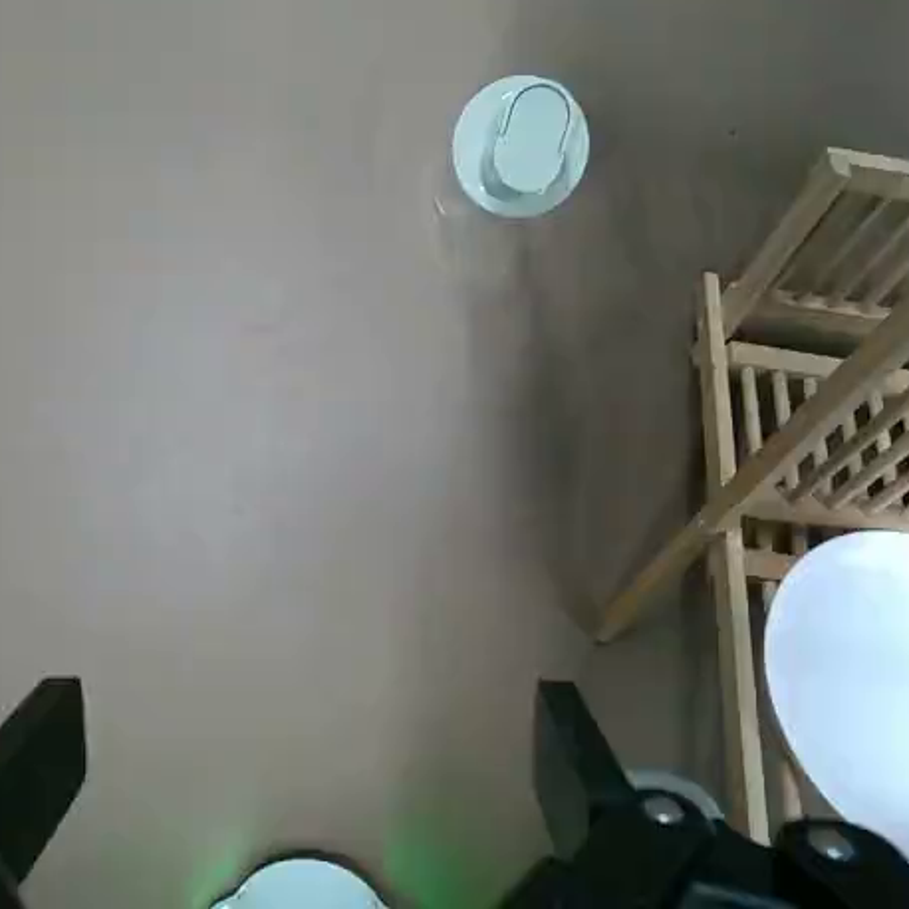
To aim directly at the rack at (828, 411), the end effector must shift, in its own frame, up.
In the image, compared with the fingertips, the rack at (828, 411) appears higher.
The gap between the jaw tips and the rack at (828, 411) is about 0.328 m.
